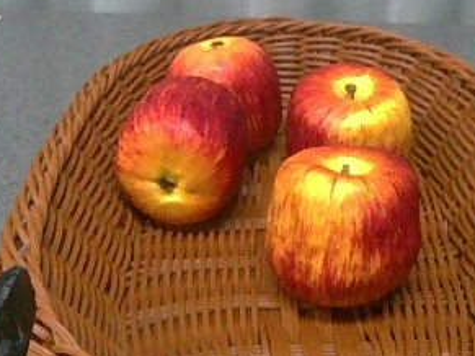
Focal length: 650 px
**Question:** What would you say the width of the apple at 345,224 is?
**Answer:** The width across the apple at 345,224 works out to 6.4 cm.

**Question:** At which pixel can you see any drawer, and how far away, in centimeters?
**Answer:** I don't see any drawer in this image.

